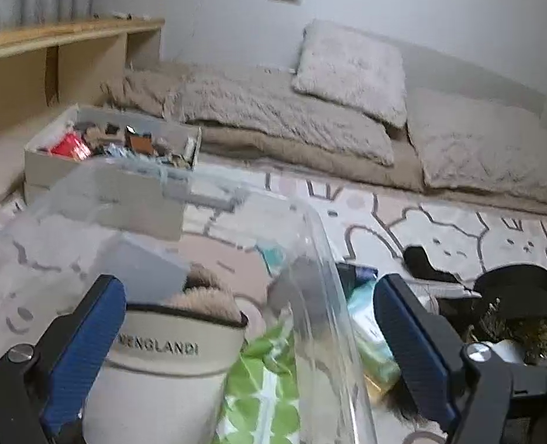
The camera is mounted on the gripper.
1. depth of the spot at pixel (350, 400)
191 millimetres
2. Tell me the distance from the viewpoint to the beige bedding located at (308, 115).
995 millimetres
3. Quick one: depth of the green-and-white dotted tissue pack?
218 millimetres
4. Out of the spot at pixel (311, 389) and the spot at pixel (472, 311), which is closer in?
the spot at pixel (311, 389)
